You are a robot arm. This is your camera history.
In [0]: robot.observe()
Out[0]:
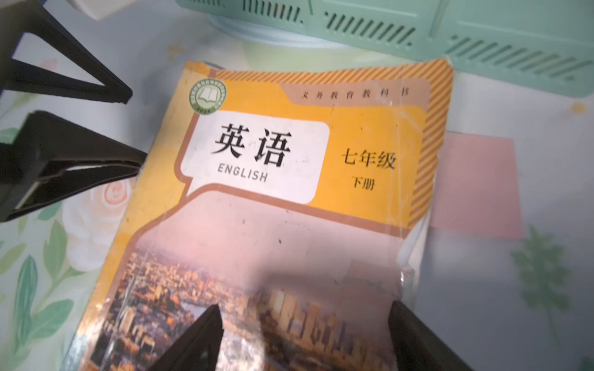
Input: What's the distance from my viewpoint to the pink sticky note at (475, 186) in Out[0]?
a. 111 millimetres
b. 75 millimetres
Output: a
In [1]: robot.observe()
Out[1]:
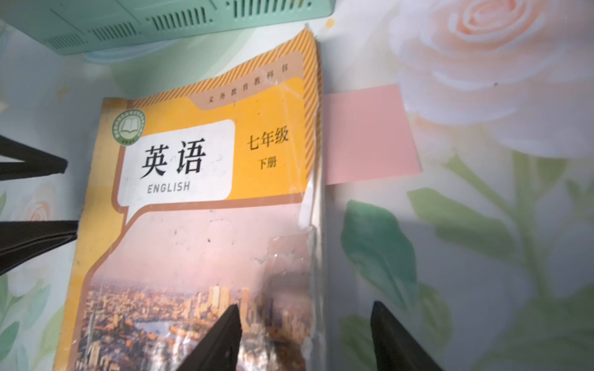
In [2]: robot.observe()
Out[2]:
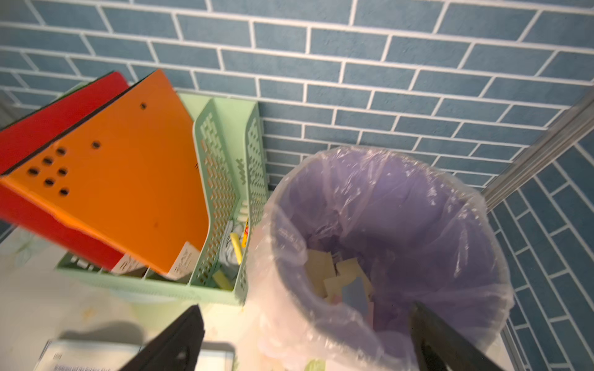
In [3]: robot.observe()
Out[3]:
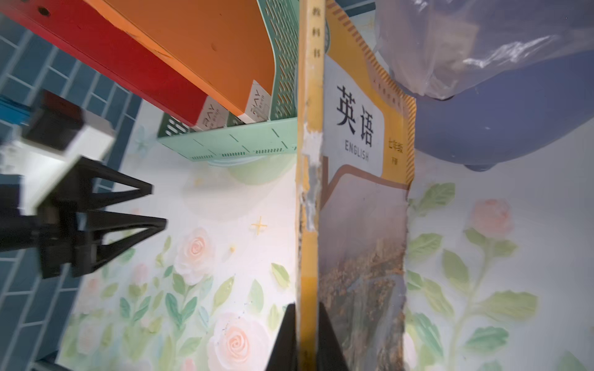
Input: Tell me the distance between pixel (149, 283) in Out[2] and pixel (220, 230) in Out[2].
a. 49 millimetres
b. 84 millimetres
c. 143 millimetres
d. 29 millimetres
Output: c
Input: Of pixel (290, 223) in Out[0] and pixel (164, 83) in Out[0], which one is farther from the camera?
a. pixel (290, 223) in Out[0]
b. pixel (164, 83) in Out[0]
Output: b
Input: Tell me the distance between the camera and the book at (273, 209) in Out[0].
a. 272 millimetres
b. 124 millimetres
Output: b
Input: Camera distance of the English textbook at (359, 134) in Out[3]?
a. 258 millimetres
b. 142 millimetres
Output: b
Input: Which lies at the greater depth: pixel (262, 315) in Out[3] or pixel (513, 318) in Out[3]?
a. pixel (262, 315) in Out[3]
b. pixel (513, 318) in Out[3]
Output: a
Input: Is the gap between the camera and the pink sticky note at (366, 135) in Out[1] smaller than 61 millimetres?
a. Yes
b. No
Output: b
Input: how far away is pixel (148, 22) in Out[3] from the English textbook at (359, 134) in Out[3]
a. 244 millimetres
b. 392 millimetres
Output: a
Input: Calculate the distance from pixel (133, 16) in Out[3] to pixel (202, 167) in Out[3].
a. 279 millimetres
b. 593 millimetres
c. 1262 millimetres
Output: a
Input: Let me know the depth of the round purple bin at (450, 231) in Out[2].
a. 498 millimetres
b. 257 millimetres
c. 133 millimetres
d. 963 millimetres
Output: b
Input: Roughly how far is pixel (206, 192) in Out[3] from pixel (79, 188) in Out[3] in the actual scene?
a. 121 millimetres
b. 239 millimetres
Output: b
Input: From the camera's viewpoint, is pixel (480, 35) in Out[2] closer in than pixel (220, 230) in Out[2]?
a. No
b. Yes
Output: b
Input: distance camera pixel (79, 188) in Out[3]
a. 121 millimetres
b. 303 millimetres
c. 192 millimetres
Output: c
